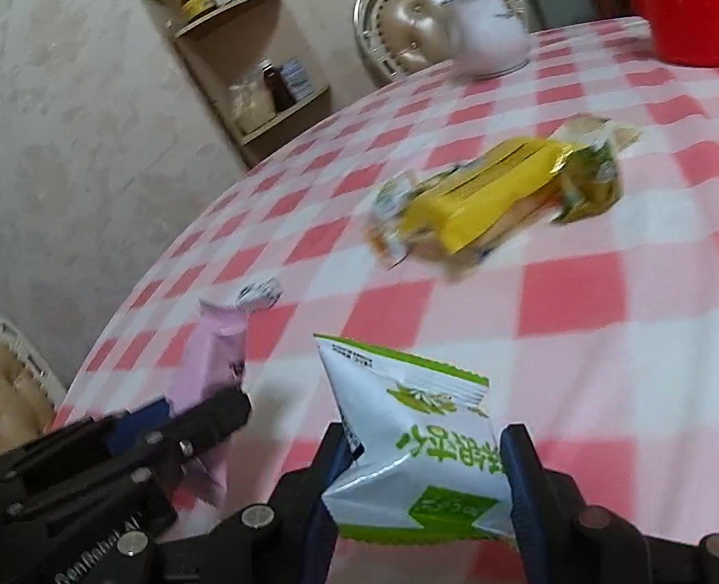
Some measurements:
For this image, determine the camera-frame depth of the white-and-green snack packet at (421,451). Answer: 91 mm.
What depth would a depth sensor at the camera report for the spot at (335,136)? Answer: 731 mm.
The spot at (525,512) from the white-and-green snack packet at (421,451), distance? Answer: 27 mm.
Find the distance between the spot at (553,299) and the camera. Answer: 211 mm.
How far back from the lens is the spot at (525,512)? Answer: 77 mm.
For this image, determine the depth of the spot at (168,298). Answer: 525 mm.
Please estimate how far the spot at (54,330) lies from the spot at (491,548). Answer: 1382 mm.
